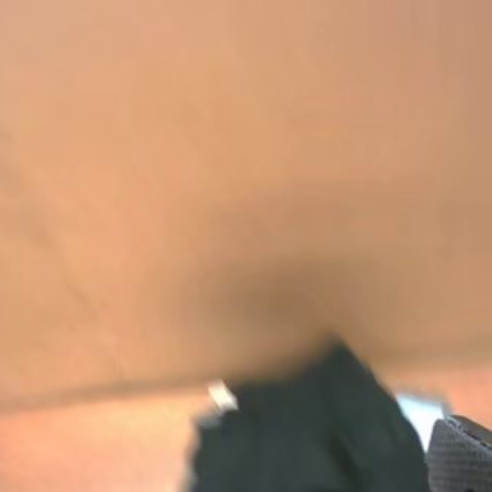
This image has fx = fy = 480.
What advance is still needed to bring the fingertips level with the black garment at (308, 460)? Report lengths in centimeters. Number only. 22.5
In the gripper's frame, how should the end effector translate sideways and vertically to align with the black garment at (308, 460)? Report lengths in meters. 0.086 right / 0.245 down
